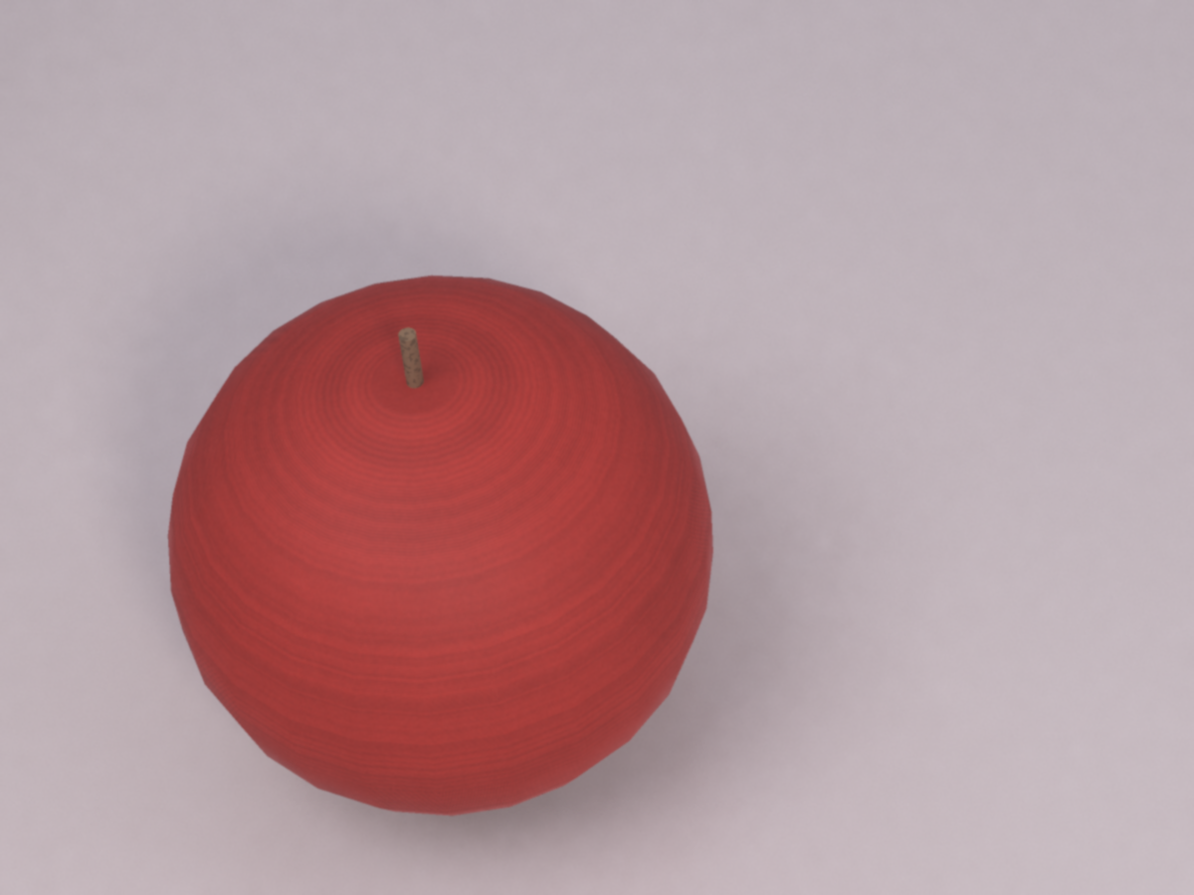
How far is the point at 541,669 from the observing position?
0.394 meters

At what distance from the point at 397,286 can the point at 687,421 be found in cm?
8.7

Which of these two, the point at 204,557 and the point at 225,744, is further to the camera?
the point at 225,744

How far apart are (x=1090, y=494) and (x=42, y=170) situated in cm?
21.1

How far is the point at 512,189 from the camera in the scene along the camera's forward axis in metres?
0.530

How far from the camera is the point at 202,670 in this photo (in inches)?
16.42

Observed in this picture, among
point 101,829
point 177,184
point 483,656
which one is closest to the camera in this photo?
point 483,656

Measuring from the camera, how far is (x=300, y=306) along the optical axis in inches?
20.23

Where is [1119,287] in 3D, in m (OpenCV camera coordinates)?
(0.095, -0.029, 0.505)

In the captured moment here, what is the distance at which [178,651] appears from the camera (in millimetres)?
466

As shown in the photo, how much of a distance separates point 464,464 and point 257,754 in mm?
85

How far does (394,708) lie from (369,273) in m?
0.143

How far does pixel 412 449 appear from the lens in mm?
393

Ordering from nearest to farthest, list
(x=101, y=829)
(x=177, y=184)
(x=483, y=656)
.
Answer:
1. (x=483, y=656)
2. (x=101, y=829)
3. (x=177, y=184)

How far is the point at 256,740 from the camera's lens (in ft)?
1.366

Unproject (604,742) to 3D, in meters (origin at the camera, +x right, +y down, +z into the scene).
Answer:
(0.001, 0.044, 0.413)

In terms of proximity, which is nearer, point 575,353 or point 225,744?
point 575,353

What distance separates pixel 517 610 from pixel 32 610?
11.9 centimetres

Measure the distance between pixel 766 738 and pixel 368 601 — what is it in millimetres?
88

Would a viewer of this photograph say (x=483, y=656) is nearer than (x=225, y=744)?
Yes

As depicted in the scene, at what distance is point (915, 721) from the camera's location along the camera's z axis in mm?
449

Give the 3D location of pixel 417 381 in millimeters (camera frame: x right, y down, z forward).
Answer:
(-26, -9, 397)

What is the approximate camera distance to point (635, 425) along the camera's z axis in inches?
16.00
